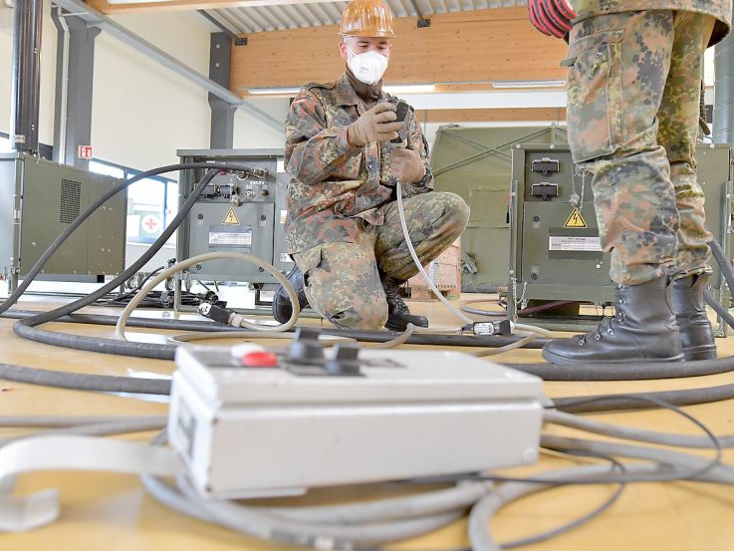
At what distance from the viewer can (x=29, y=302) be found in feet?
9.18

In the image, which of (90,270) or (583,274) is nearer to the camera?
(583,274)

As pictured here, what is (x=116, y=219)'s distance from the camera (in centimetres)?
357

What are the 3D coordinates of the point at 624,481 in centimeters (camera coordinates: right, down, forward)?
(24, 19, 50)

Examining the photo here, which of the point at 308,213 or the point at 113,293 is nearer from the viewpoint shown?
the point at 308,213

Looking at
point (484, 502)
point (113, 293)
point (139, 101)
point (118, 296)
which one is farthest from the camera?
point (139, 101)

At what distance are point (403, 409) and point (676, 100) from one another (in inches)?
43.6

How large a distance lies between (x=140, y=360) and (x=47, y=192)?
7.07 feet

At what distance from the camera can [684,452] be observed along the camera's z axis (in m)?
0.57

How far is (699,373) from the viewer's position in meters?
1.05

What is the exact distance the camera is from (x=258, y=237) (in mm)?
2481

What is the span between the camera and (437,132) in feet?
19.9

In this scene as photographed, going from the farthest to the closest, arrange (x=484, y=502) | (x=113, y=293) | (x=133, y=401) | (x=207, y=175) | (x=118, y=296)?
(x=113, y=293), (x=118, y=296), (x=207, y=175), (x=133, y=401), (x=484, y=502)

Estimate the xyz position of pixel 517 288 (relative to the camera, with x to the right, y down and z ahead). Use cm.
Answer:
(57, 5, 210)

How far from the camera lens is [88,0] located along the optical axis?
19.1 feet

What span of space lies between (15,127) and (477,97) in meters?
6.39

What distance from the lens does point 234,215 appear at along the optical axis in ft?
8.18

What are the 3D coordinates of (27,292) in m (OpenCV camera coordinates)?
(-1.92, 0.10, 3.39)

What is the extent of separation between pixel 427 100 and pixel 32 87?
19.5ft

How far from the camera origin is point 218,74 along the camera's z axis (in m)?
8.49

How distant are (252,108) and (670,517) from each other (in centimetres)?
975

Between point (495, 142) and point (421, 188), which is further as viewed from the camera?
point (495, 142)

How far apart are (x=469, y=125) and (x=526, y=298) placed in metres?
7.62
